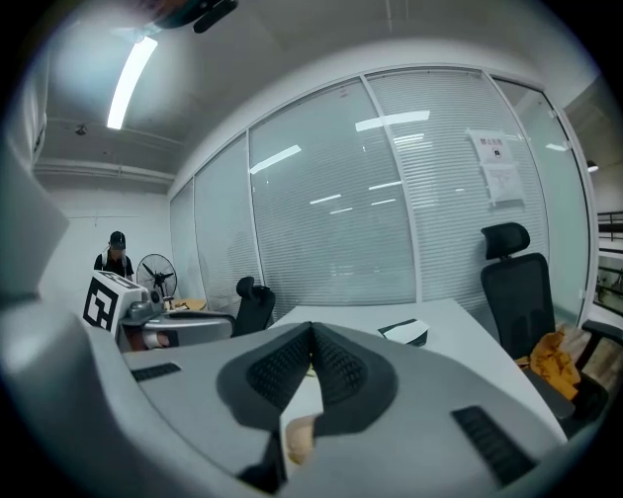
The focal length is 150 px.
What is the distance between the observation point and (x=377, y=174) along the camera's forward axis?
0.772 meters

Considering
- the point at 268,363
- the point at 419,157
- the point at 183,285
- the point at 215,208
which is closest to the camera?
the point at 268,363

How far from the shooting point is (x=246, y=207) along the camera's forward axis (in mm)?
1195

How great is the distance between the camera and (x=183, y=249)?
5.978 ft

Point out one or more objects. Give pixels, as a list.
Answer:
- container (298,438)

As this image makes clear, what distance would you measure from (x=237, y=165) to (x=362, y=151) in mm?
1124

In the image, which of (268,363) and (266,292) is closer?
(268,363)

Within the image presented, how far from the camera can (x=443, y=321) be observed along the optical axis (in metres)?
0.479

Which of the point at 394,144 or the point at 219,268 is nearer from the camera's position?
the point at 394,144

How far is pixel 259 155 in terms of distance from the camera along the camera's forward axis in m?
1.118

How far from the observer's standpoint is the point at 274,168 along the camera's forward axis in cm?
105.9

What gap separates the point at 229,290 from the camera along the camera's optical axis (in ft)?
4.491

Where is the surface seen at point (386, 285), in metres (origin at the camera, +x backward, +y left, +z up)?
(-0.799, -0.433, -0.211)

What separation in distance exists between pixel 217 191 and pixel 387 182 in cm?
158.3

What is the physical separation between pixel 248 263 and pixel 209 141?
1.737m

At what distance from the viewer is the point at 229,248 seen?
131.7cm

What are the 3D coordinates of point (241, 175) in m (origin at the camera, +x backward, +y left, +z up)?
(-1.212, 0.638, 0.672)

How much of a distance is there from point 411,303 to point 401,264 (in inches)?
9.45
